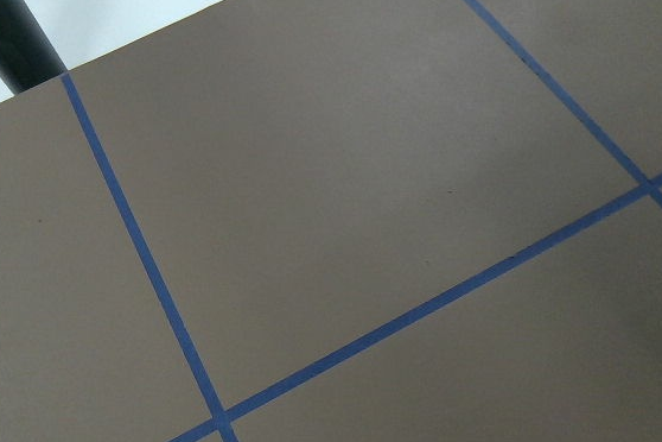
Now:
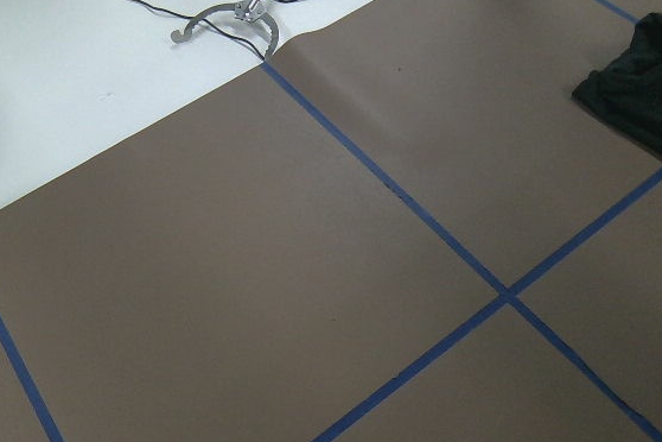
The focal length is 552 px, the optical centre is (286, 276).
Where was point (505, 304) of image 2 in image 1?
[645, 196]
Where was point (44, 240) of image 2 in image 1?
[152, 86]
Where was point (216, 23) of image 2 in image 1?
out of view
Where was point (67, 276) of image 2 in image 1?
[173, 122]
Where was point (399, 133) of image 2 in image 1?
[541, 5]
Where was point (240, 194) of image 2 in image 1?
[358, 56]
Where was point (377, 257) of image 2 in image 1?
[504, 132]
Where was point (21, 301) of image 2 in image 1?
[127, 142]
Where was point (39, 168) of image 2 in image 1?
[144, 28]
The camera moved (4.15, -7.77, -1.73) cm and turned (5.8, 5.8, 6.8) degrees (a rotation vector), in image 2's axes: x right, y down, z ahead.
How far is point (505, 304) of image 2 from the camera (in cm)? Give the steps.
Match in image 1: (645, 196)
Lens distortion: small
Corrected for the turn = (645, 196) rotated by (-5.8, -5.8, -6.8) degrees = (559, 219)
Shift in y = 219 - 304 = -85 px
Pixels from centre = 219 - 276 = -57 px
Depth = (focal length * move down - pixels from centre * move ahead) / shift = (552 * (-7.77) - (-57) * (-1.73)) / (-85) = (-4289.04 - 98.61) / (-85) = -4387.65 / (-85) = 51.6 cm
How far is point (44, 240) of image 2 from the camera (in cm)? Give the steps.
Match in image 1: (152, 86)
Lens distortion: small
Corrected for the turn = (152, 86) rotated by (-5.8, -5.8, -6.8) degrees = (77, 162)
Shift in y = 162 - 240 = -78 px
Pixels from centre = 162 - 276 = -114 px
Depth = (focal length * move down - pixels from centre * move ahead) / shift = (552 * (-7.77) - (-114) * (-1.73)) / (-78) = (-4289.04 - 197.22) / (-78) = -4486.26 / (-78) = 57.5 cm
